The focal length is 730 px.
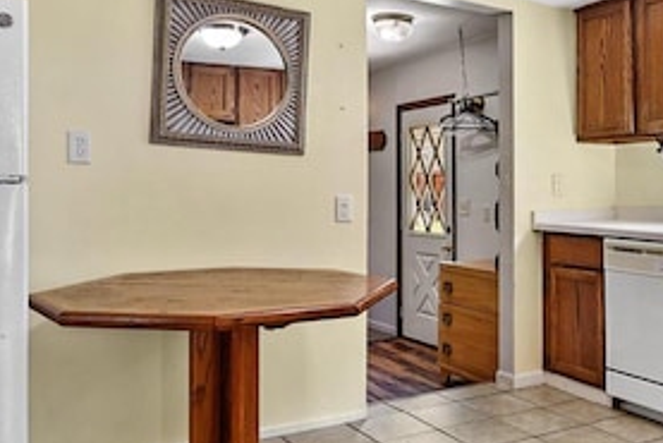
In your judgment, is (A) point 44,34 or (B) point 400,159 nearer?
(A) point 44,34

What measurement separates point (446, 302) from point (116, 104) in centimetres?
225

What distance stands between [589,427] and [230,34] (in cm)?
230

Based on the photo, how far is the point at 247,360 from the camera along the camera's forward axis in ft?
8.23

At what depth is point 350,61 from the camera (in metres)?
3.37

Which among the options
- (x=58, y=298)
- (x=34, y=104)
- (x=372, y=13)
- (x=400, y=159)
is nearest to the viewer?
(x=58, y=298)

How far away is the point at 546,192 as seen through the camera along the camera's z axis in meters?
3.90

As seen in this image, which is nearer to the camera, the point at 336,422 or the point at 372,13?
the point at 336,422

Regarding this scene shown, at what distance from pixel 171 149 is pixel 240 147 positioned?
0.89 ft

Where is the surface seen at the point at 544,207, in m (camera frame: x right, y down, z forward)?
(1.17, -0.08, 3.89)

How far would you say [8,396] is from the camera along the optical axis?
2.12 m

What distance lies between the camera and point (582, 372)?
11.7 ft

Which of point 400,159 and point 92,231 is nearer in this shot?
point 92,231

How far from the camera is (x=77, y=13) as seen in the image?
2936 mm

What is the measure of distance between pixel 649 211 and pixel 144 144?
259cm

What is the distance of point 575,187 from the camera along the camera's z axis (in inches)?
157

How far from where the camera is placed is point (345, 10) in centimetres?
336

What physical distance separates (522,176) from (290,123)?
1.33 metres

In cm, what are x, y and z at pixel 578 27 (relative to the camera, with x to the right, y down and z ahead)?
(140, -111, 398)

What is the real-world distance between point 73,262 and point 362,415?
140 centimetres

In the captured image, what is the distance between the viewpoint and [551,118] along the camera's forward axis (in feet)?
12.9

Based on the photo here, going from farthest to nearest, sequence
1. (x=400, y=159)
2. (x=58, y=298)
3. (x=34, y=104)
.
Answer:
(x=400, y=159) > (x=34, y=104) > (x=58, y=298)

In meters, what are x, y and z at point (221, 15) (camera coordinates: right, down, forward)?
(-0.43, -0.85, 3.13)
